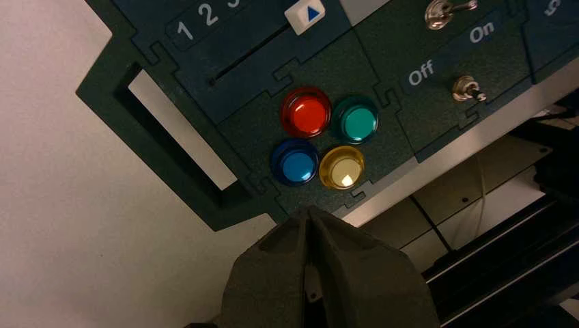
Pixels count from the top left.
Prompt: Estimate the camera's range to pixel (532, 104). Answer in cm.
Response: approx. 32.1 cm

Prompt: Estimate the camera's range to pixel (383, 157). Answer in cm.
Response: approx. 20.8 cm

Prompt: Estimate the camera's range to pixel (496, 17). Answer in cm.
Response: approx. 18.6 cm

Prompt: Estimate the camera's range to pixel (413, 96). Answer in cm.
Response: approx. 19.5 cm

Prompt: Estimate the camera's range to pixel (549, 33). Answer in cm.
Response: approx. 19.8 cm

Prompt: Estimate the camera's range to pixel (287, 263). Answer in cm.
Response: approx. 8.2 cm

